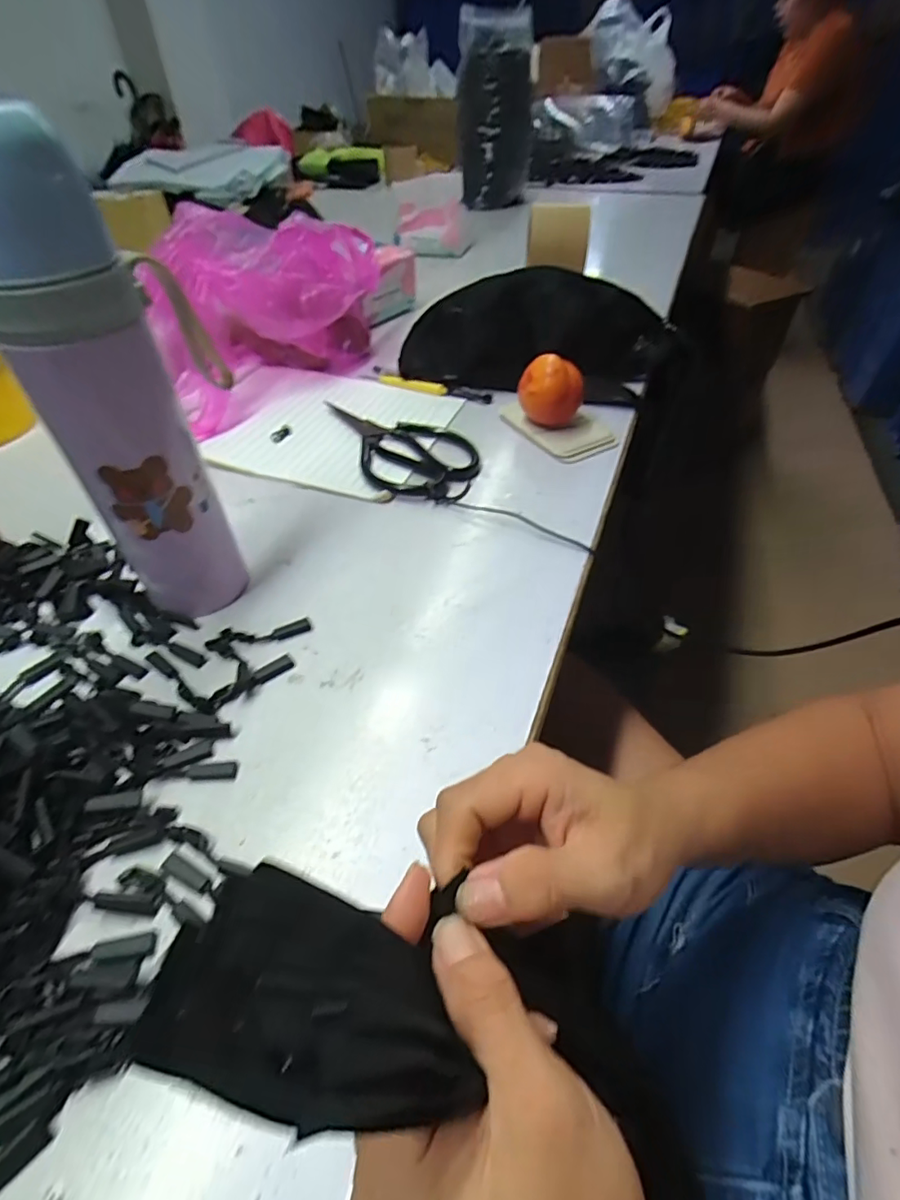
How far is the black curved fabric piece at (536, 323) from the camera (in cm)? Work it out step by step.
Endpoints: (417, 318), (678, 345)
Actual size ≈ 27.2 cm
Size in the image = √((678 - 417)² + (345 - 318)²) = 262 px
Focal length ≈ 530 px
Depth = focal length × actual size / size in the image = 530 × 27.2 / 262 = 55.0 cm
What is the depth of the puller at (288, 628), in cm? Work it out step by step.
Endpoints: (271, 638), (311, 623)
Actual size ≈ 2.7 cm
Size in the image = √((311 - 271)² + (638 - 623)²) = 43 px
Depth = focal length × actual size / size in the image = 530 × 2.7 / 43 = 33.3 cm
